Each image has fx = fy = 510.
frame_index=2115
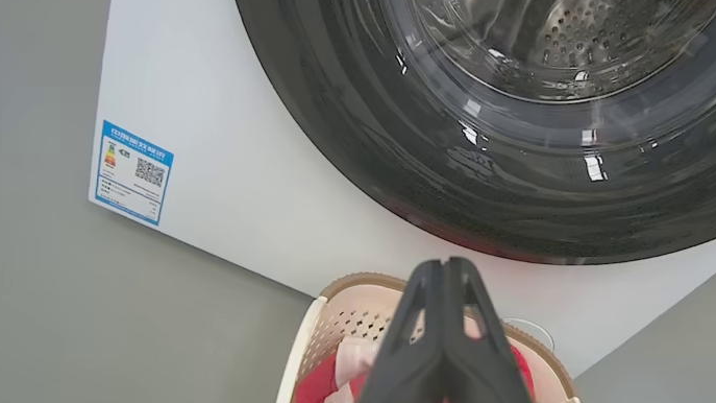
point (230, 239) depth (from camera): 22.2 inches.
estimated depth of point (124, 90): 18.4 inches.
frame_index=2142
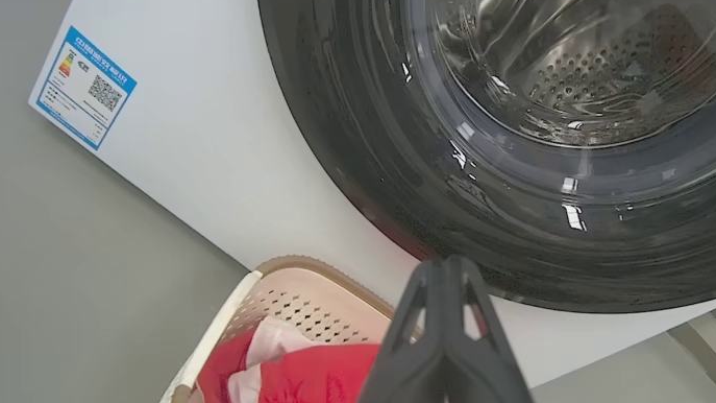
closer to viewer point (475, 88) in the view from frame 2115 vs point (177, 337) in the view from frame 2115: Point (475, 88) in the view from frame 2115.
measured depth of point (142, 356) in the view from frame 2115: 20.1 inches.
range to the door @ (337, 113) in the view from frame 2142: 15.2 inches.
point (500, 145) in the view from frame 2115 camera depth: 16.1 inches.
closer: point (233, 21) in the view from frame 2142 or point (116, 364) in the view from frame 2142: Point (233, 21) in the view from frame 2142.
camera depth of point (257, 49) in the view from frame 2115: 15.0 inches.
